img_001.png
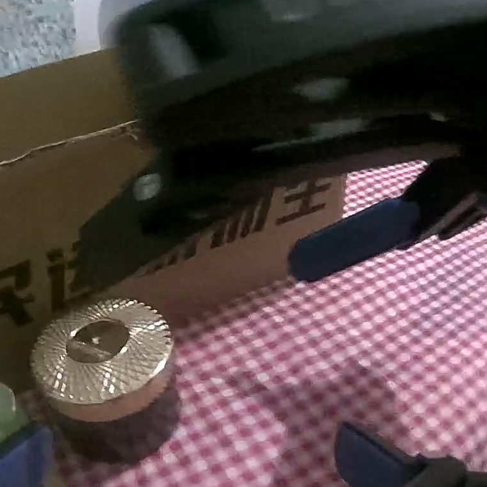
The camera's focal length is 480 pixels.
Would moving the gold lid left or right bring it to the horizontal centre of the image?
right
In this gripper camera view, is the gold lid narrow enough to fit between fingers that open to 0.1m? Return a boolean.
True
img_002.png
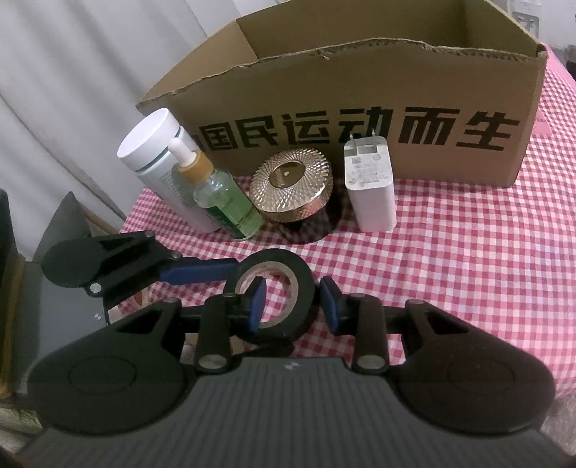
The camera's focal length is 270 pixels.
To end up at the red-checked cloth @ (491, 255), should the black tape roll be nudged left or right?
right
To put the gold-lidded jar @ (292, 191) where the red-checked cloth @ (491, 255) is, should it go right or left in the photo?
right
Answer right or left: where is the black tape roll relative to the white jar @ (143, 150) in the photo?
right
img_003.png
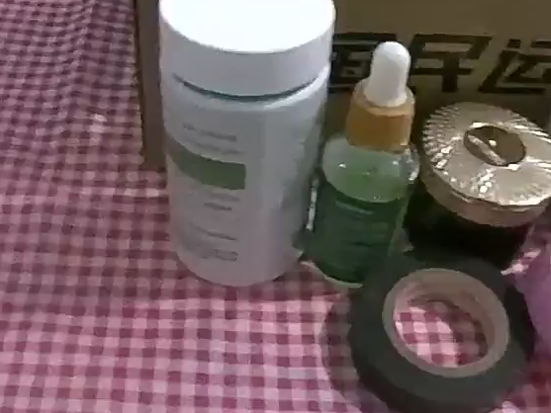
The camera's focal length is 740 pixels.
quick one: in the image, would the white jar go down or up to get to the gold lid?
down
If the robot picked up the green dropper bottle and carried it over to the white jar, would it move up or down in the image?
up
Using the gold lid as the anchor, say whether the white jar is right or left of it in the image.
left
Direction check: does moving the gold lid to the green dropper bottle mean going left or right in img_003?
left
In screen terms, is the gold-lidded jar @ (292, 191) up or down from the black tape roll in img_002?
up
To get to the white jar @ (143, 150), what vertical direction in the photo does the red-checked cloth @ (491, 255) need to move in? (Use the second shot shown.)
up
